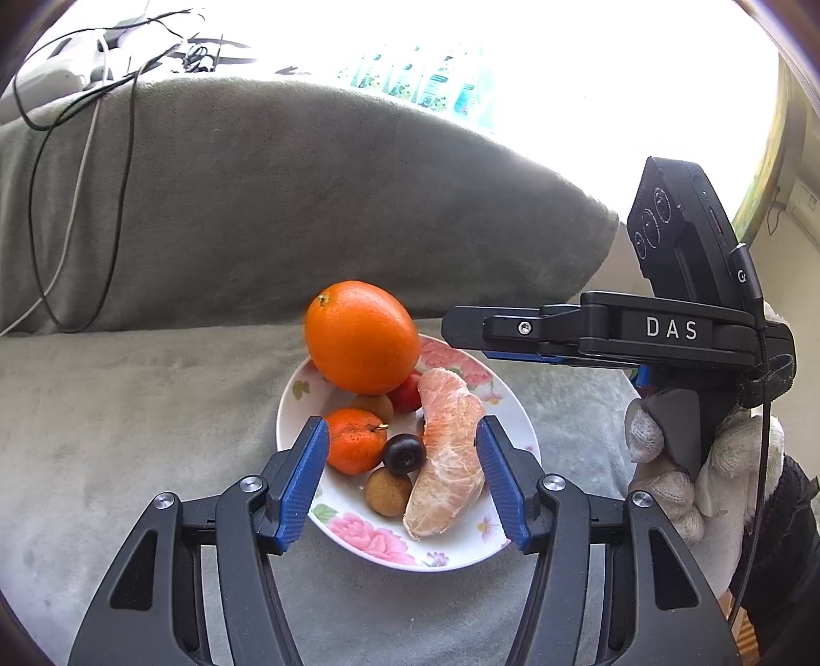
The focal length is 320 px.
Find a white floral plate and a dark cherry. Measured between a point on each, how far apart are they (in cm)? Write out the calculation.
White floral plate: at (353, 533), depth: about 13.4 cm
Dark cherry: at (404, 453), depth: about 15.8 cm
Difference in the image plane: about 4.4 cm
Depth difference = 15.8 - 13.4 = 2.4 cm
Straight-line distance = sqrt(difference in the image plane^2 + depth difference^2) = sqrt(4.4^2 + 2.4^2) = 5.0 cm
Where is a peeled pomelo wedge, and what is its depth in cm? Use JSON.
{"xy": [446, 451], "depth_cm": 15.9}
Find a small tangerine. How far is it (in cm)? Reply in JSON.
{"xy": [354, 439], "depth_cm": 16.2}
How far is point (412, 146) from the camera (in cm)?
20.6
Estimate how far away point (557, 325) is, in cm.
10.1
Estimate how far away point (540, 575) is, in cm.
4.6
